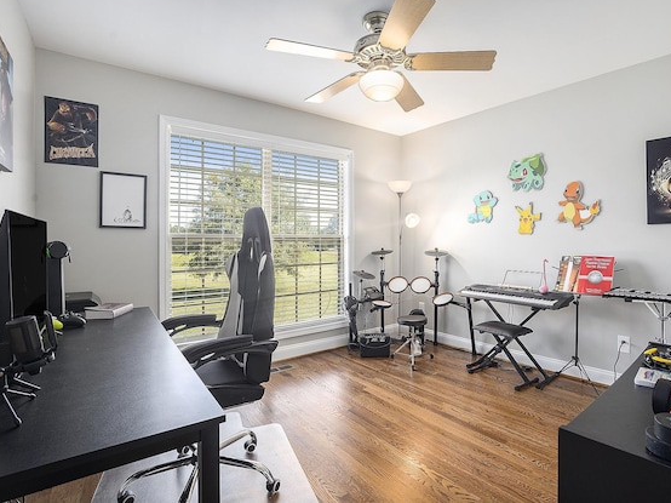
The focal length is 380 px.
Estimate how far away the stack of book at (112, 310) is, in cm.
214.5
